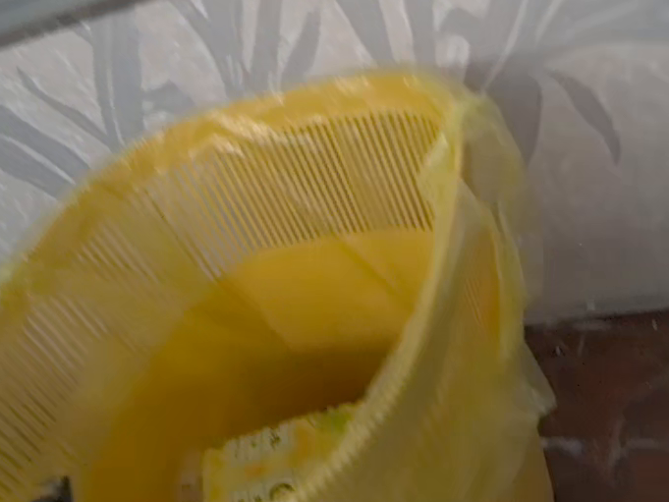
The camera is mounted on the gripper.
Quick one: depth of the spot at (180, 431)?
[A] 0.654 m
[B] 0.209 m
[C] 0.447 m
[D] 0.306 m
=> [C]
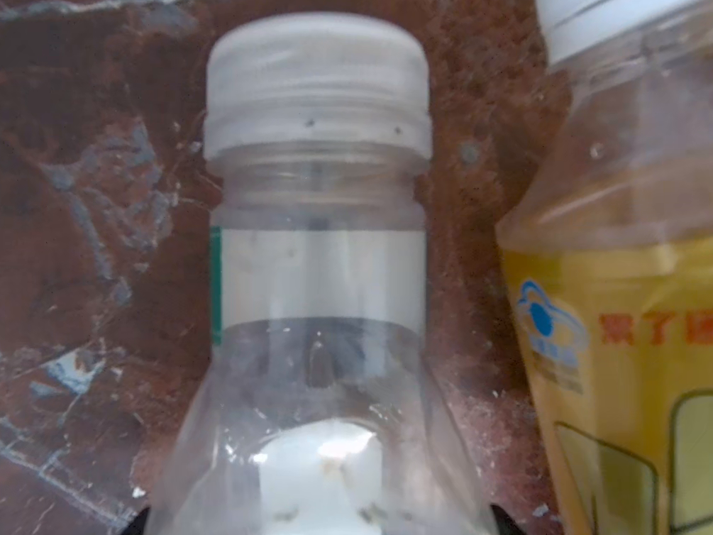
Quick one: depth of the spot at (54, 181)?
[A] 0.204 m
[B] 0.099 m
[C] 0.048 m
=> [B]
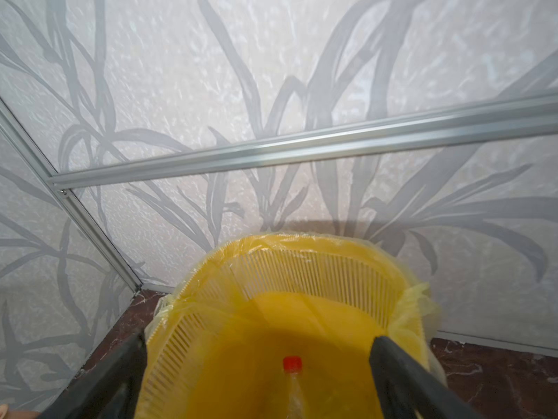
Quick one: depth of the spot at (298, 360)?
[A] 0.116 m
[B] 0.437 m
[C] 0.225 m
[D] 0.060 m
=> [B]
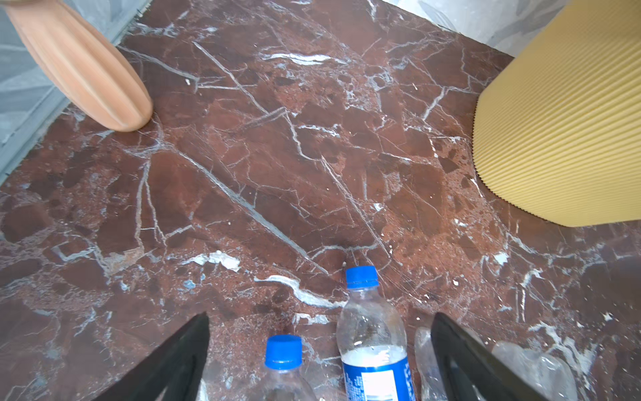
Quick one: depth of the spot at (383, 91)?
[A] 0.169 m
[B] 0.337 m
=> [B]
